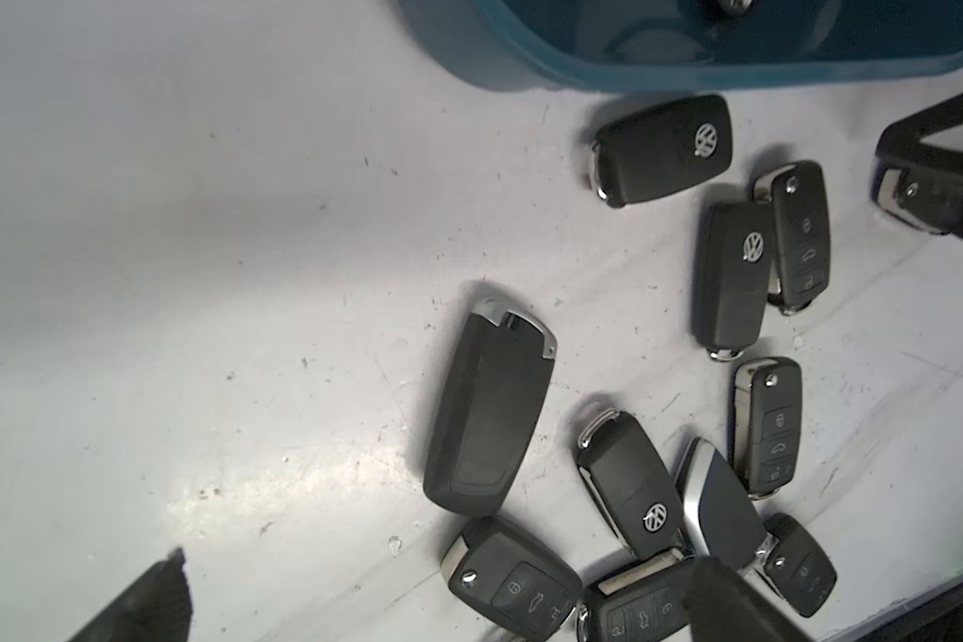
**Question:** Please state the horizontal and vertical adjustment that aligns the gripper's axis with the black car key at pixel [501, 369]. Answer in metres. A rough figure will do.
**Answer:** The gripper should go 0.03 m to the right and 0.02 m down.

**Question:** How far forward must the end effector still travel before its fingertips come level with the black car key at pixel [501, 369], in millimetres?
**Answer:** Still 93 mm.

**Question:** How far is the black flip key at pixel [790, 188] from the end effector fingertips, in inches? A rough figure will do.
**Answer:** Estimated at 10 in.

